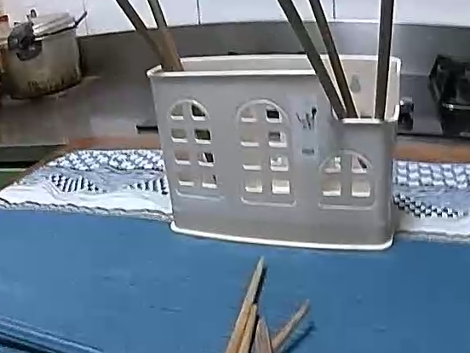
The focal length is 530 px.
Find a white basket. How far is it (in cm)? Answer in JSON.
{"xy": [260, 162], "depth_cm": 39.5}
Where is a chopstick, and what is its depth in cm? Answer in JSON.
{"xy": [349, 104], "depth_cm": 35.5}
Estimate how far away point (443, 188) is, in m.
0.498
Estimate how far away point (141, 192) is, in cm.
53.8
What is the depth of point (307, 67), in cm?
40.5
